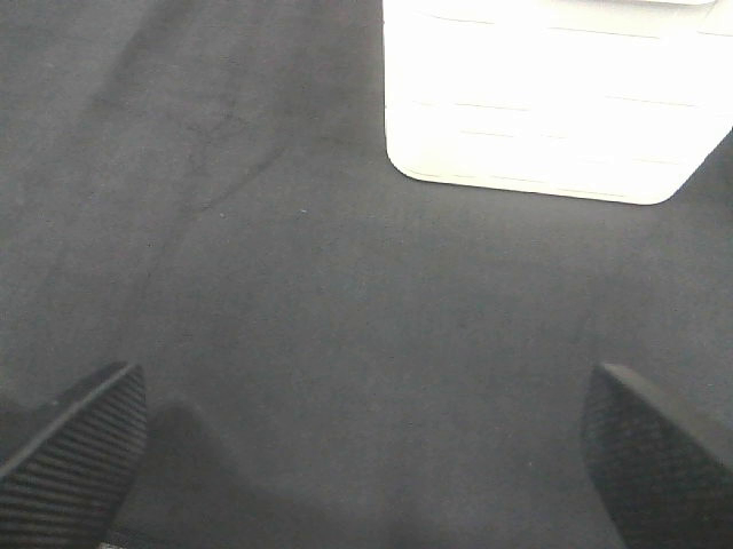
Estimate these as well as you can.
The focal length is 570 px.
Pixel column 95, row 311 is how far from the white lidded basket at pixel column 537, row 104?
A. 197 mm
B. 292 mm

B.

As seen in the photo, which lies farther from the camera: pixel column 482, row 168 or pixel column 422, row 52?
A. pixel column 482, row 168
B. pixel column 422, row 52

A.

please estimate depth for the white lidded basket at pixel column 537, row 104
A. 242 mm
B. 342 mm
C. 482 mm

B.

